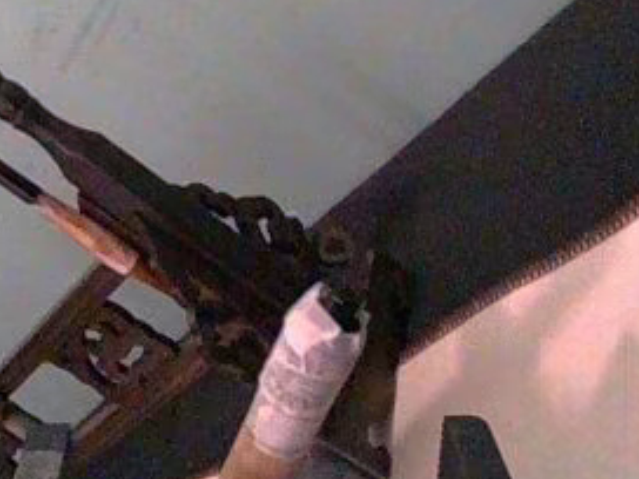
Need depth of the spot at pixel (189, 127) from the camera. Round it.
Answer:
Roughly 0.49 meters
Find out if the spot at pixel (219, 393) is farther than 0.2 meters from the camera
Answer:
Yes
what is distance of the spot at pixel (532, 257) to the camera
Round it.
Answer:
Roughly 0.31 meters
